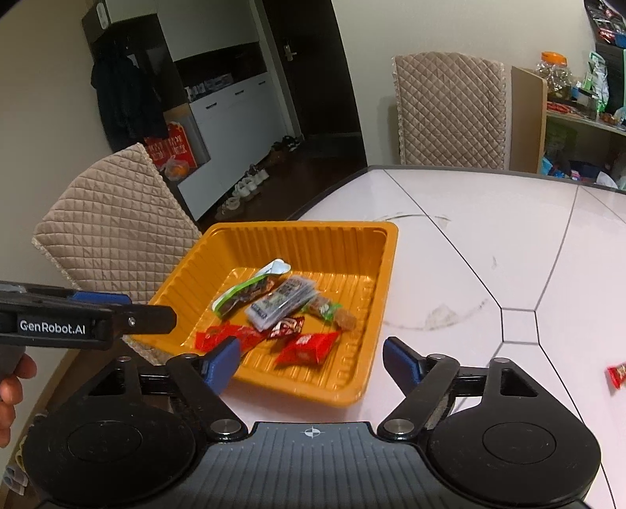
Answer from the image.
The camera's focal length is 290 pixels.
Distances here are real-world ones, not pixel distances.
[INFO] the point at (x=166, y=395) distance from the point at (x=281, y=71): 129.6 in
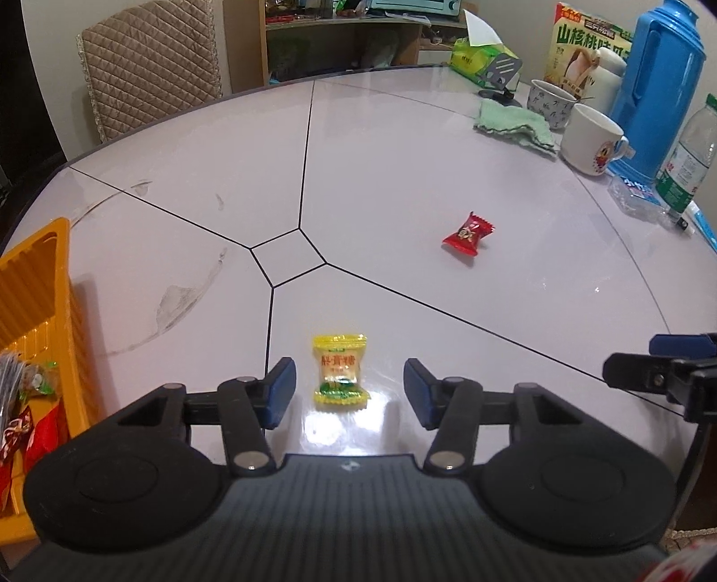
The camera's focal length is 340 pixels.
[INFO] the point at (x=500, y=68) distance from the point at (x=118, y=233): 25.1 in
